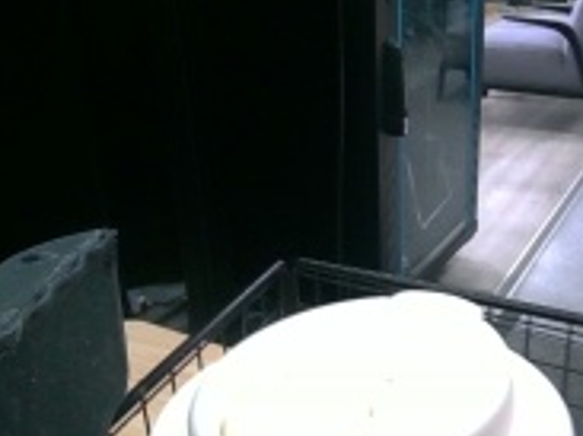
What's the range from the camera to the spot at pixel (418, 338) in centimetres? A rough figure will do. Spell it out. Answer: Fifteen centimetres
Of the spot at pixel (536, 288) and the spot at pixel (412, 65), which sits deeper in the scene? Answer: The spot at pixel (536, 288)
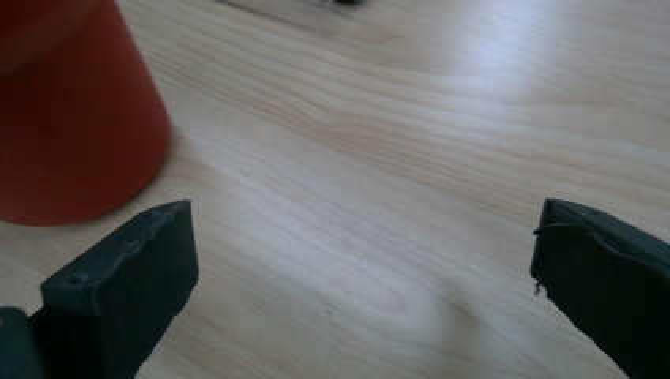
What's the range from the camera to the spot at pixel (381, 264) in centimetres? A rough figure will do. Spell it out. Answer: Twelve centimetres
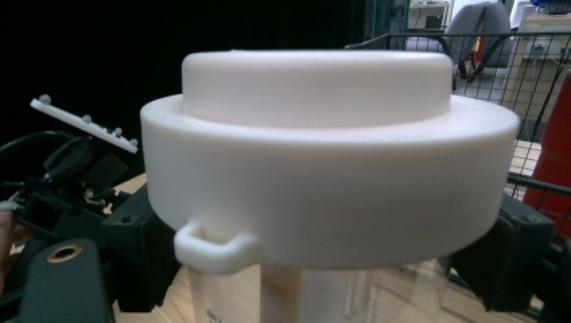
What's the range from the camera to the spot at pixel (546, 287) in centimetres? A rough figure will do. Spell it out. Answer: Six centimetres
